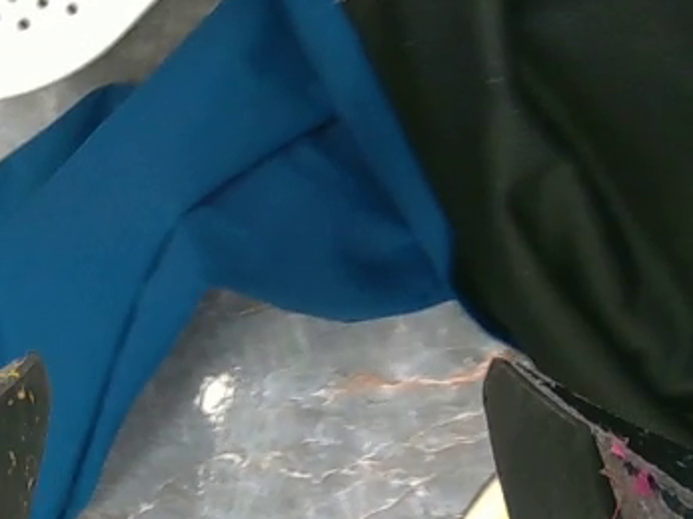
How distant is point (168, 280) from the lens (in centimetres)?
26.6

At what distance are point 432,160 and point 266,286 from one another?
0.07 metres

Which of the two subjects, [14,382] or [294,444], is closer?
[14,382]

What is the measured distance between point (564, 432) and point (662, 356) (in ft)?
0.65

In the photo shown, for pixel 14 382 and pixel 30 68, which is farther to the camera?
pixel 30 68

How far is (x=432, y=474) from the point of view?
14.20 inches

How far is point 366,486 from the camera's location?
35.4 cm

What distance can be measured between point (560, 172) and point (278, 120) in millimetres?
100

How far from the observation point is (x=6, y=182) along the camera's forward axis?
30.8 cm

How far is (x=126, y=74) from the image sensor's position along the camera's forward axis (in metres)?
0.33

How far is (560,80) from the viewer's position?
26.5 cm

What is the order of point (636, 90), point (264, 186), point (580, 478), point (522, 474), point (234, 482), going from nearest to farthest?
point (580, 478)
point (522, 474)
point (636, 90)
point (264, 186)
point (234, 482)

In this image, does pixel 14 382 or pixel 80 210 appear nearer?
pixel 14 382

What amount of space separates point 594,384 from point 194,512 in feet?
0.58

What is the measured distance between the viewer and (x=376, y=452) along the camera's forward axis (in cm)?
35.5

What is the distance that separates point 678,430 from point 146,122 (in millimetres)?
229

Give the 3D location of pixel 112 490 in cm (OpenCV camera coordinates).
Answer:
(-10.2, 10.0, 33.0)

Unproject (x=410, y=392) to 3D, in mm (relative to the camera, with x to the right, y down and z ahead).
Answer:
(28, 60, 358)

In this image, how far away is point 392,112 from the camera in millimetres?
277

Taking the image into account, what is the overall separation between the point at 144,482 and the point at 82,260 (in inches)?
4.57

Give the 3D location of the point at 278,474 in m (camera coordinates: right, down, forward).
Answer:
(-0.031, 0.096, 0.345)

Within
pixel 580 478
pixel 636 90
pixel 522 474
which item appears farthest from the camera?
pixel 636 90

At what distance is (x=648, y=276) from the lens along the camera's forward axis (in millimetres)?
280
